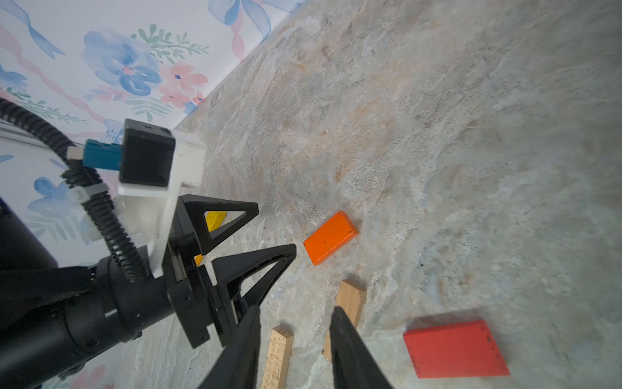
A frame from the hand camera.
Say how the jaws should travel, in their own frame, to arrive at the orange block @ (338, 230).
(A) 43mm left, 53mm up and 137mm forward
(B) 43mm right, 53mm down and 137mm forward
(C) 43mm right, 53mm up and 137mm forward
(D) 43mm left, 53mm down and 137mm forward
(B) 43mm right, 53mm down and 137mm forward
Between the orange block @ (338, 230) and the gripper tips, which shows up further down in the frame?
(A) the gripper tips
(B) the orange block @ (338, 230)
(A) the gripper tips
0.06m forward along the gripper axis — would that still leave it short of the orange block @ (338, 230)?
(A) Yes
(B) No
(A) Yes
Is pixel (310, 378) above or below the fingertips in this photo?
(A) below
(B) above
(A) below
